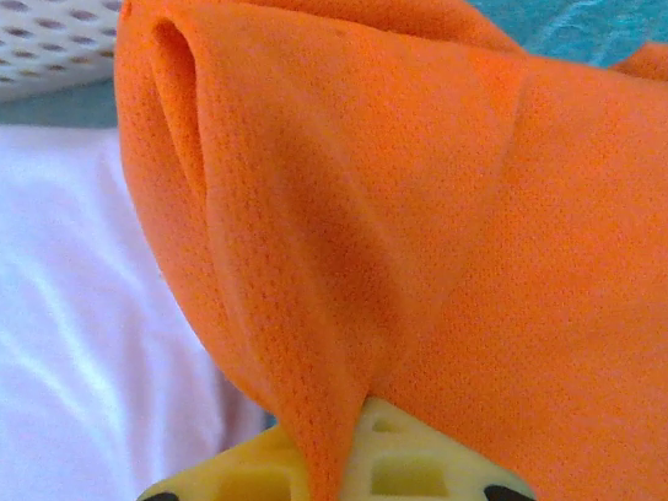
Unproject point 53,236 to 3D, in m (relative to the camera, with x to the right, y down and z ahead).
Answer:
(-0.116, -0.006, 0.197)

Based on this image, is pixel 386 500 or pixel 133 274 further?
pixel 133 274

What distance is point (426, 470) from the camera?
0.230 feet

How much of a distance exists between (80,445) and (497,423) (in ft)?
0.55

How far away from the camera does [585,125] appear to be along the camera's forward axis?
0.13 metres

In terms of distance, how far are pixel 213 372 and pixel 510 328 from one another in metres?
0.11

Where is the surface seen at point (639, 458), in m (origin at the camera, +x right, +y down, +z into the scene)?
(0.084, 0.057, 0.132)

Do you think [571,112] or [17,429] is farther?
[17,429]

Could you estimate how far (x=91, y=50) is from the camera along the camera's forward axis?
19.7 cm

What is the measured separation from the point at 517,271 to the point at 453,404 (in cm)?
3.6

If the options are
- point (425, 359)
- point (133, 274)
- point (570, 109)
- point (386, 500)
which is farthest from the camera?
point (133, 274)

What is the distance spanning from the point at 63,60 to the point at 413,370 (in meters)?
0.20

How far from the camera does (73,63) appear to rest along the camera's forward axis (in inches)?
8.12

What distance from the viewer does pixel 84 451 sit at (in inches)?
7.63

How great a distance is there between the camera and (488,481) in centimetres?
6.4

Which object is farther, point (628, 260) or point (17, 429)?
point (17, 429)

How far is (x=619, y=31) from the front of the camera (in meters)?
0.17

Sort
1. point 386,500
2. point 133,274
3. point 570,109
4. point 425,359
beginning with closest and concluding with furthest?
point 386,500 < point 425,359 < point 570,109 < point 133,274

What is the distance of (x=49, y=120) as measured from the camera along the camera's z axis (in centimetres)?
24.0

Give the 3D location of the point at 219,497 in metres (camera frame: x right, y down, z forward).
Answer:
(-0.016, 0.034, 0.065)

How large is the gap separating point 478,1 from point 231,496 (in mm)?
189

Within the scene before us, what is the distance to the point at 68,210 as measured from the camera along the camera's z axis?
19.5 centimetres

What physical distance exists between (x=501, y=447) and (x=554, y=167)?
72 mm
